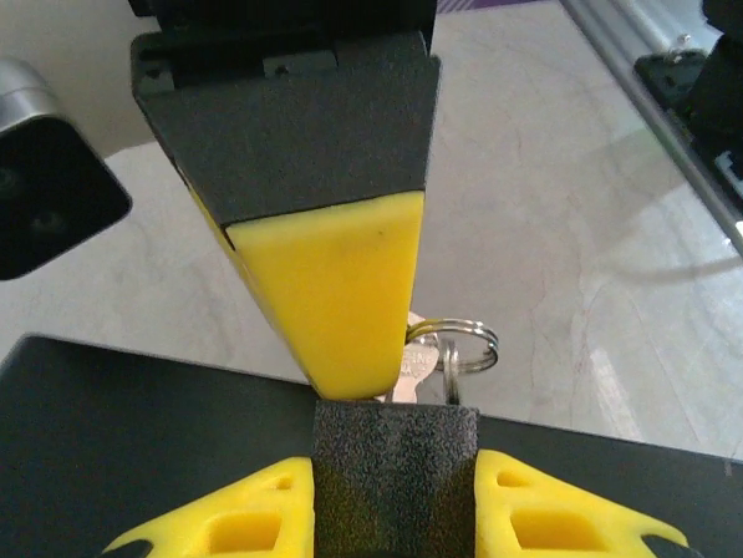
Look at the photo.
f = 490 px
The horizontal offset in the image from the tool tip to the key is 0.005 m right.
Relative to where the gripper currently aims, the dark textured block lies 0.000 m left and 0.008 m up.
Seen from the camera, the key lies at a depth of 0.105 m.
